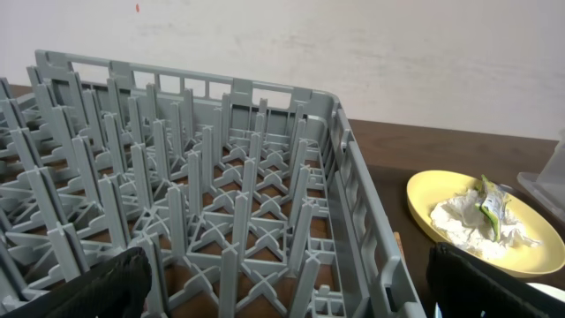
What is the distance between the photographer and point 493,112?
65.4cm

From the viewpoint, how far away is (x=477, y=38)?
0.562 m

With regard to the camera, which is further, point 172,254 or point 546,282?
point 546,282

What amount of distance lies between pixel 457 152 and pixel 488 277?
0.582 meters

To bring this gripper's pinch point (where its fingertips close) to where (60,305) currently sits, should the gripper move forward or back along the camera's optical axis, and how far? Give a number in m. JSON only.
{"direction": "back", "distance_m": 0.033}

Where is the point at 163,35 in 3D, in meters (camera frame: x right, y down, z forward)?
(-0.218, -0.223, 0.513)

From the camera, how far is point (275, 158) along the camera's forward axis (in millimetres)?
422

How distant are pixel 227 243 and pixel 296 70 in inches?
15.59

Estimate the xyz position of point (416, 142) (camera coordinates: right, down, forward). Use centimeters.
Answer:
(26.5, -3.4, 57.6)

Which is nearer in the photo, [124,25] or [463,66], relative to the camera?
[124,25]

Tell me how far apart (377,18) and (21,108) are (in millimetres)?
595

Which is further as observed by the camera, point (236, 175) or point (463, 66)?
point (463, 66)

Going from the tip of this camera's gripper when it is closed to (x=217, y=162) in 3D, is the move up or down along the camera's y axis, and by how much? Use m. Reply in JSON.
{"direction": "up", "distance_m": 0.029}

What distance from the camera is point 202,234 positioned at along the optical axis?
27.7cm

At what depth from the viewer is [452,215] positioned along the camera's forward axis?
35.7cm

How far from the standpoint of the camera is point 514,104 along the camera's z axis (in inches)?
25.49

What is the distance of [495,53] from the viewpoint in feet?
1.908

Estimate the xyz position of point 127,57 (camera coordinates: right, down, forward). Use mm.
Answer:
(-291, -188, 527)

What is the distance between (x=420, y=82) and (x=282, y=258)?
1.657ft

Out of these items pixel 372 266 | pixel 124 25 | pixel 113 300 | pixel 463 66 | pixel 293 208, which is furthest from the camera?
pixel 463 66

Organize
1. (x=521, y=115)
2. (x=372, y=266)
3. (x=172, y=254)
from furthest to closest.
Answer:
(x=521, y=115) > (x=172, y=254) > (x=372, y=266)

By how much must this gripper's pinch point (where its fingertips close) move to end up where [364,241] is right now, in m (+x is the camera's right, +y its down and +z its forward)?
(0.065, 0.033, 0.137)

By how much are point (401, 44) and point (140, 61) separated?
49.9cm

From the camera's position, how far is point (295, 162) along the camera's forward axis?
332mm

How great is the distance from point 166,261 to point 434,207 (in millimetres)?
341

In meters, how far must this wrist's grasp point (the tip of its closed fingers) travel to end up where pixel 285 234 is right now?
0.208

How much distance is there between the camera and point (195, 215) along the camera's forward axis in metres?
0.299
